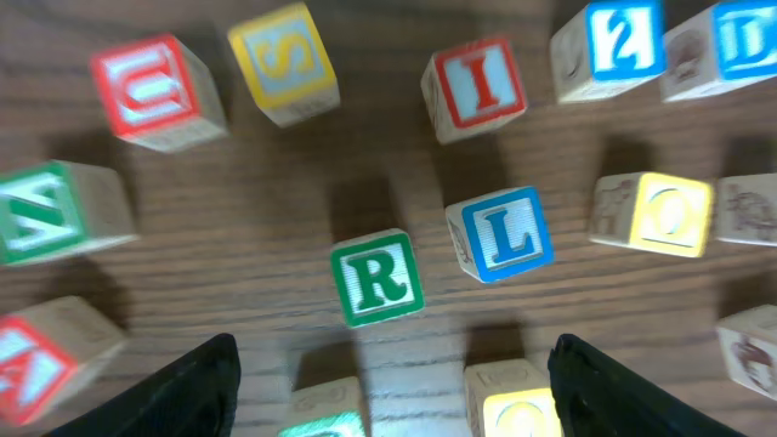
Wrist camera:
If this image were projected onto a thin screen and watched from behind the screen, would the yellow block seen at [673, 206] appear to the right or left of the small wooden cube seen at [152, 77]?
Left
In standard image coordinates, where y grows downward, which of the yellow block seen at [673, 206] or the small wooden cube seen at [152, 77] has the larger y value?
The yellow block
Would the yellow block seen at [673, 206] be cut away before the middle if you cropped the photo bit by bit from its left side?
No
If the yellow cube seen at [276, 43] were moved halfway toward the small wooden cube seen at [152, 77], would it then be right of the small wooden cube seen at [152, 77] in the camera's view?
Yes
